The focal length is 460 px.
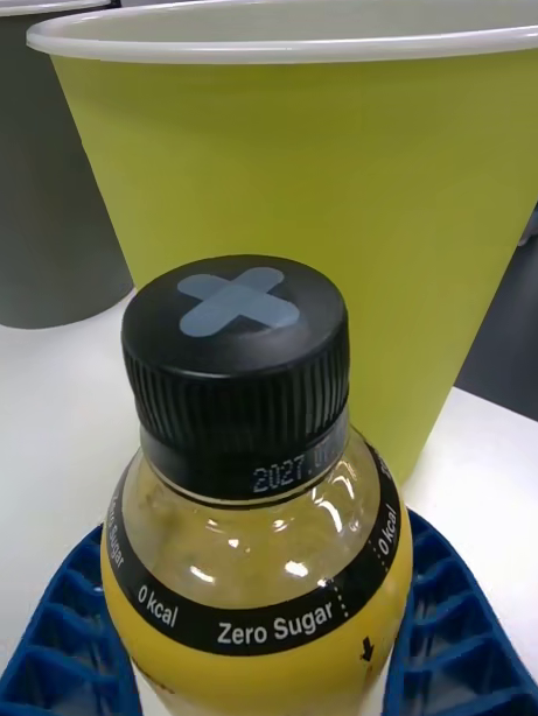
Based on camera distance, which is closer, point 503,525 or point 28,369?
point 503,525

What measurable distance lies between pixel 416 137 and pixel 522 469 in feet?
0.792

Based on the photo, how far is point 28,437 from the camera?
0.316 meters

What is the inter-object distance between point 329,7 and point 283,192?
0.621 feet

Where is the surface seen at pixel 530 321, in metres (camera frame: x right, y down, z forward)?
(0.912, -0.128, 1.603)

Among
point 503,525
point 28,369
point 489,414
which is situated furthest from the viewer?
point 28,369

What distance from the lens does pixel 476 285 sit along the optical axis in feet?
0.554

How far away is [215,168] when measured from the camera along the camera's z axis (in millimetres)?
125

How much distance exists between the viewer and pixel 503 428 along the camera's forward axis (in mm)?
308

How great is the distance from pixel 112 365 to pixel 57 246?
0.107m

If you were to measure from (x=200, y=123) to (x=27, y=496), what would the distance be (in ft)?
0.836

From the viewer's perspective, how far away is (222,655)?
0.260 ft

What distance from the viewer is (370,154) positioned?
4.58 inches

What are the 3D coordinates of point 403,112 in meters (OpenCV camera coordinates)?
(0.032, -0.058, 0.109)

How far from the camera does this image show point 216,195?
5.16 inches

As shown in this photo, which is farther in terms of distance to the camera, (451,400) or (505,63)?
(451,400)

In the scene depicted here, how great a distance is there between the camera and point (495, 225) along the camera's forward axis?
5.85 inches

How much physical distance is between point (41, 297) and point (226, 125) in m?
0.337

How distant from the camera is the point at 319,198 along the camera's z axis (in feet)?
0.411

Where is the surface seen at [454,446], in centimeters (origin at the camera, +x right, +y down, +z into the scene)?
(12.1, 5.7, 29.9)

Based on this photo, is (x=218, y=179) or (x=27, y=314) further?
(x=27, y=314)

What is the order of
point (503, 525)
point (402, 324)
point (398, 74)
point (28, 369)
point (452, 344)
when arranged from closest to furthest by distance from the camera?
point (398, 74)
point (402, 324)
point (452, 344)
point (503, 525)
point (28, 369)

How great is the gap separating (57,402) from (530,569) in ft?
1.052
